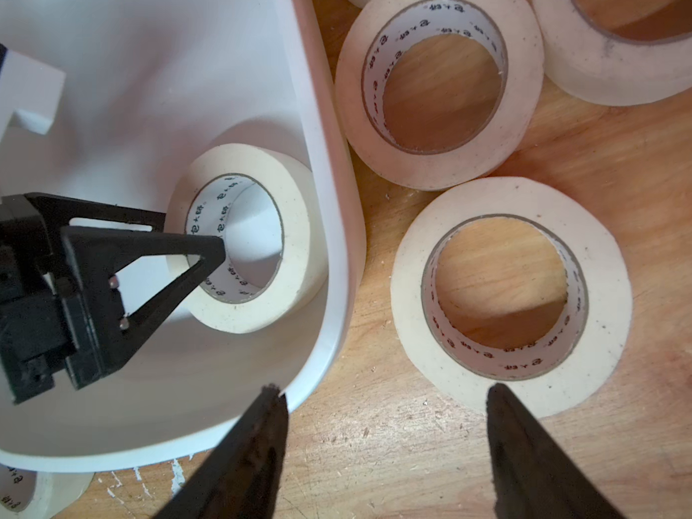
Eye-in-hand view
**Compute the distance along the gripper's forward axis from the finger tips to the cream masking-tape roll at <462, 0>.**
~148 millimeters

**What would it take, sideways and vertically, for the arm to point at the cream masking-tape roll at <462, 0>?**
40 millimeters to the right, 104 millimeters up

